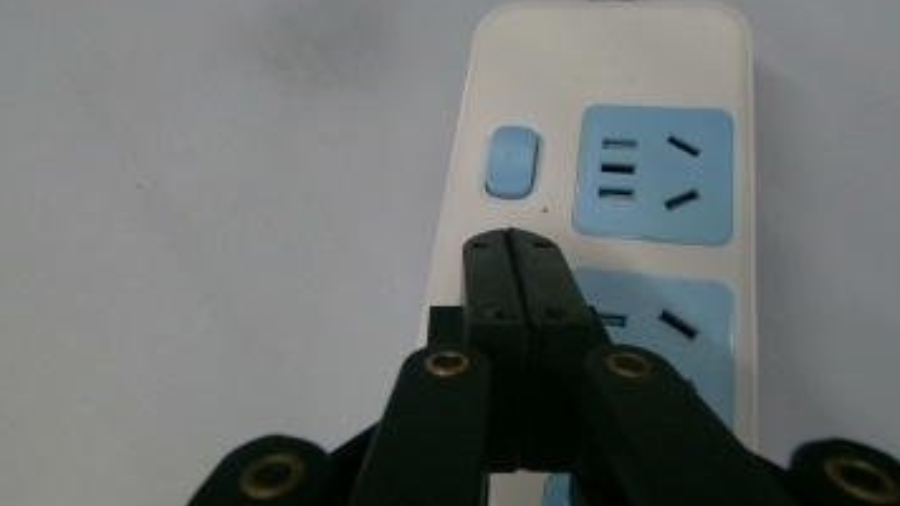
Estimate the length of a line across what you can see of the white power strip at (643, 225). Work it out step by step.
Real size ≈ 6.8 cm
Endpoints: (443, 225), (752, 225)
Size in the image = 752 - 443 = 309 px
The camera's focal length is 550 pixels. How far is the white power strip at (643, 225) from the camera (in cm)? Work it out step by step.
Distance = focal length · real size / size in the image = 550 · 6.8 / 309 = 12.1 cm
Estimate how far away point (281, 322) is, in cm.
16.1
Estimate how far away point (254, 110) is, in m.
0.192
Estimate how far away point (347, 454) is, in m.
0.065
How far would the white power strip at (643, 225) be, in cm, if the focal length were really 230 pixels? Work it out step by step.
Distance = focal length · real size / size in the image = 230 · 6.8 / 309 = 5.1 cm
